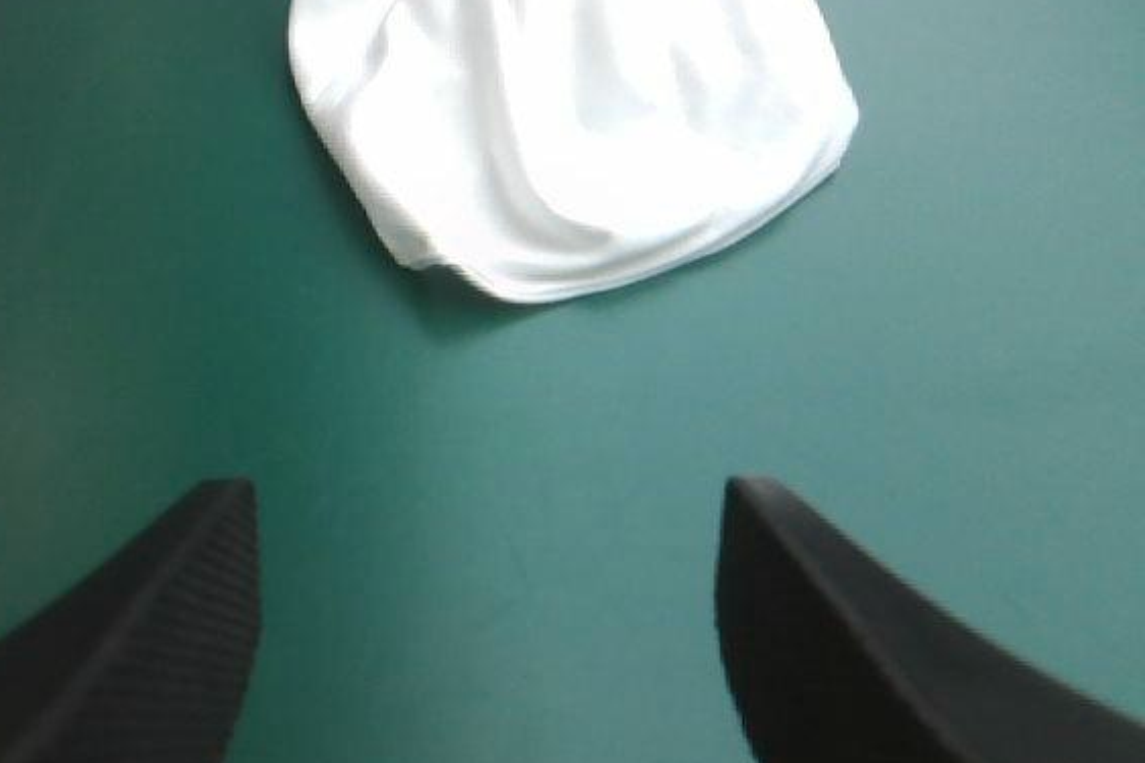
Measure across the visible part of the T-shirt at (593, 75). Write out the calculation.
Real size ~ 22.2 cm
Opposite edges: (293, 75), (842, 75)
Apparent size = 842 - 293 = 549 px
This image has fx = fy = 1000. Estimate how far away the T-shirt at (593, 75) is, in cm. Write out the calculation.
Distance = focal length * real size / apparent size = 1000 * 22.2 / 549 = 40.4 cm
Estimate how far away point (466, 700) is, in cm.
25.8
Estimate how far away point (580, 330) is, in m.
0.34
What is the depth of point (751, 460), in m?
0.31
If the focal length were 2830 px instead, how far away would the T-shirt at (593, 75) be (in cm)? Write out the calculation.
Distance = focal length * real size / apparent size = 2830 * 22.2 / 549 = 114.4 cm
